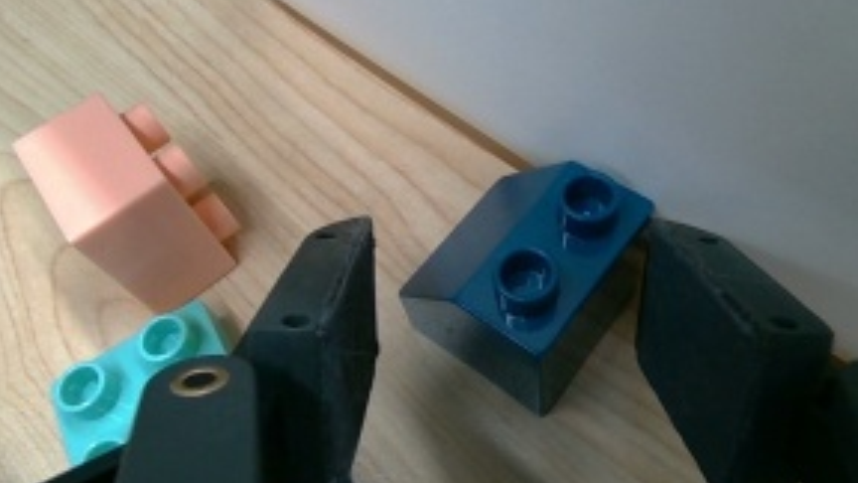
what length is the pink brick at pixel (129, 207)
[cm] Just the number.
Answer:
4
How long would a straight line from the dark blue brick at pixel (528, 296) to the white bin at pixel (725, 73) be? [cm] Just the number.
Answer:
4
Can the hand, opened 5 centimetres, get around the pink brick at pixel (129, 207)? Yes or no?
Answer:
Yes
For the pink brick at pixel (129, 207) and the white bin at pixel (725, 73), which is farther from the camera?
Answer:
pink brick
